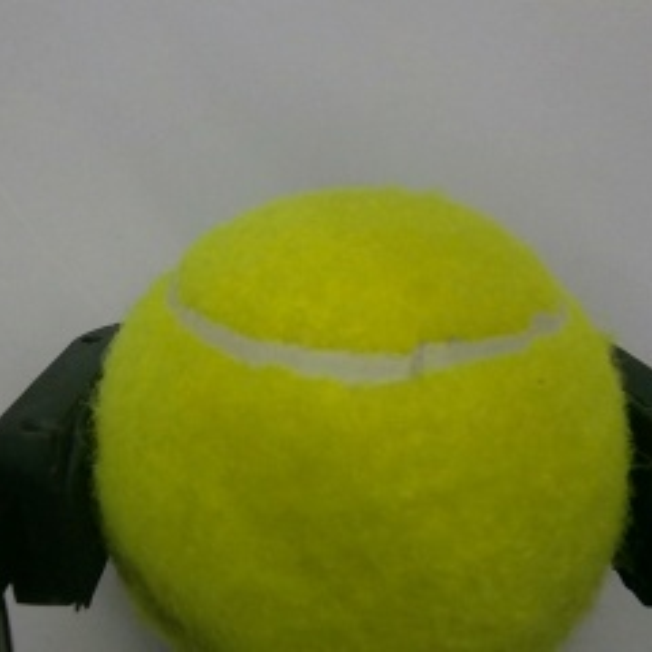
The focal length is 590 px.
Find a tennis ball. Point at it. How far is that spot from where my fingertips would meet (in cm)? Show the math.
Where the fingertips would meet: at (333, 359), depth ≈ 11.2 cm
Tennis ball: at (362, 427), depth ≈ 5.3 cm
Forward = object depth − fingertip depth = 5.3 − 11.2 = -5.9 cm
Right of the fingertips ≈ -0.2 cm
Down from the fingertips ≈ 0.3 cm
Total distance = √(forward² + right² + down²) = √((-5.9)² + (-0.2)² + 0.3²) = 5.9 cm
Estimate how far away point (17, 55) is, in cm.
14.3
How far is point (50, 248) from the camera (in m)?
0.13
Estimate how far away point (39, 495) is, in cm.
6.6
